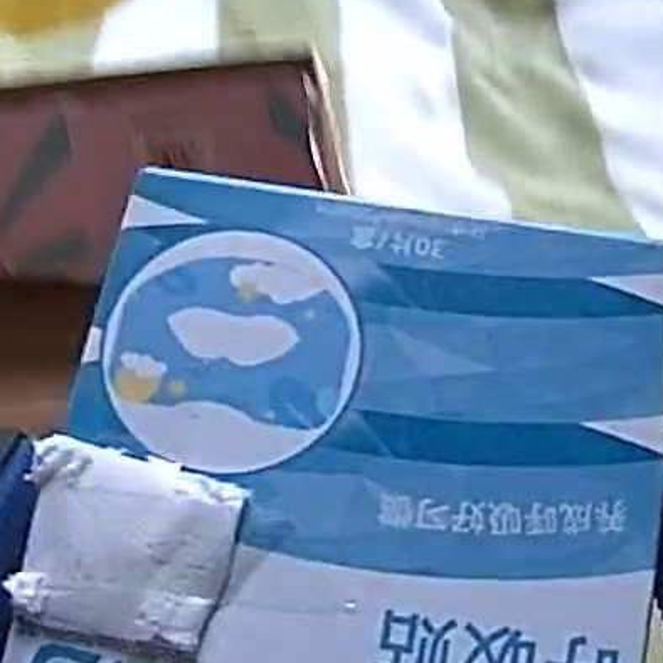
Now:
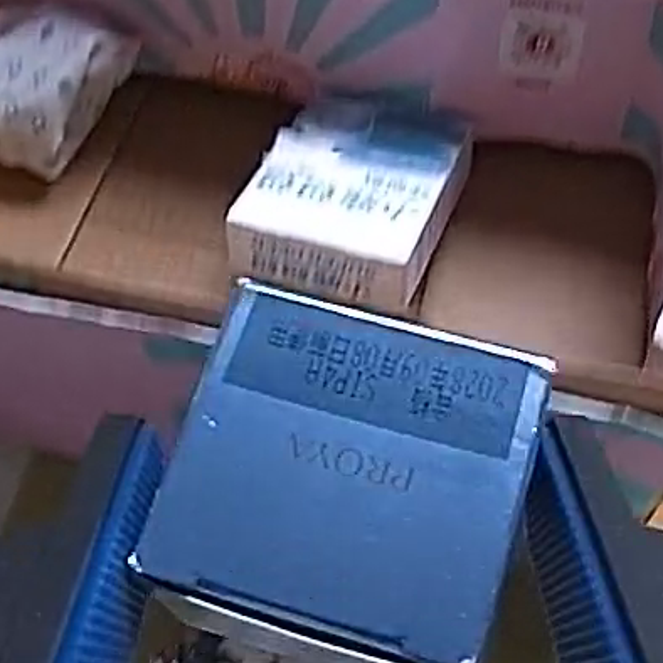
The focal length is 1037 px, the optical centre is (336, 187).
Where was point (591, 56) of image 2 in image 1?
[224, 158]
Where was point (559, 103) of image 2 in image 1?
hidden
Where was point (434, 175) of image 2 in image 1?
hidden
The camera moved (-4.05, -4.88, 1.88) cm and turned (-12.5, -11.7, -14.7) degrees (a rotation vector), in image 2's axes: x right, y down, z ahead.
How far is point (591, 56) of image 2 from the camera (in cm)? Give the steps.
Match in image 1: (224, 158)
Lens distortion: too large to triangulate
Estimated depth ≈ 37.0 cm
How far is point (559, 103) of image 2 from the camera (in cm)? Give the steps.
Match in image 1: hidden, so can't triangulate
Estimated depth ≈ 38.8 cm
